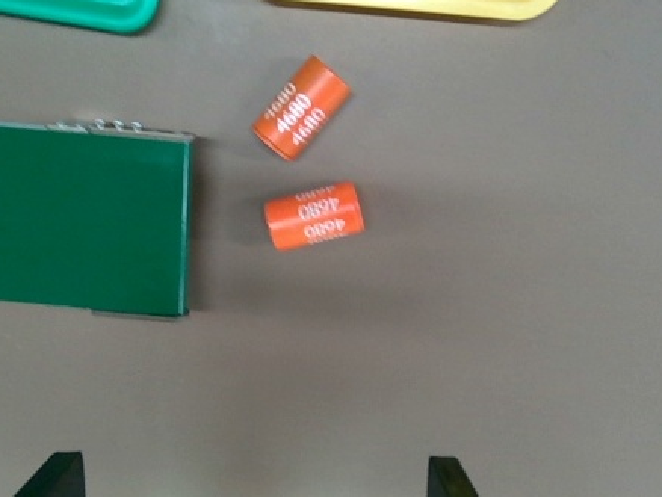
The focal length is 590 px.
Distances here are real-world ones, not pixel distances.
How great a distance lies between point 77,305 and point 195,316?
11.9 centimetres

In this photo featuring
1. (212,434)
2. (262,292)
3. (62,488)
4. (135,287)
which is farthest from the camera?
(212,434)

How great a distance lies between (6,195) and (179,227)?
0.14 m

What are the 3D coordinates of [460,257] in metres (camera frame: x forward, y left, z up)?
(0.567, -0.123, -0.009)

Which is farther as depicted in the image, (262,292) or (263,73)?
(262,292)

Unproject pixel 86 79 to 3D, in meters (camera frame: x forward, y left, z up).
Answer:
(0.502, 0.214, 0.148)

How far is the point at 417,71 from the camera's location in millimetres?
515

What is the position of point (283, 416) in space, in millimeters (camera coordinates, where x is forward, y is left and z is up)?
(610, 51, -177)

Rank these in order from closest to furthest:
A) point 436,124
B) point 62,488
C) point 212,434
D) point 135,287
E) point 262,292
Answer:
1. point 62,488
2. point 135,287
3. point 436,124
4. point 262,292
5. point 212,434

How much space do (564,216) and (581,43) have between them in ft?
0.50

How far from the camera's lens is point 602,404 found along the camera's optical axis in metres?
0.62

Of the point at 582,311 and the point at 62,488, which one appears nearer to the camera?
the point at 62,488

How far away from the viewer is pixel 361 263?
565mm

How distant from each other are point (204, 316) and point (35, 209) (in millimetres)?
188

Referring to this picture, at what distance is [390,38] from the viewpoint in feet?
1.66

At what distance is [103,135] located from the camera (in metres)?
0.45

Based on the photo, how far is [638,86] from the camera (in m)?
0.53

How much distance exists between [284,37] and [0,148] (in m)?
0.25

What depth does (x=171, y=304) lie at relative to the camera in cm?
49.7

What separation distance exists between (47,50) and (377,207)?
12.66 inches

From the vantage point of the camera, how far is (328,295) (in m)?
0.57

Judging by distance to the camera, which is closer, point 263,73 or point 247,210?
point 263,73

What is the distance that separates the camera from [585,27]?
51.0 centimetres
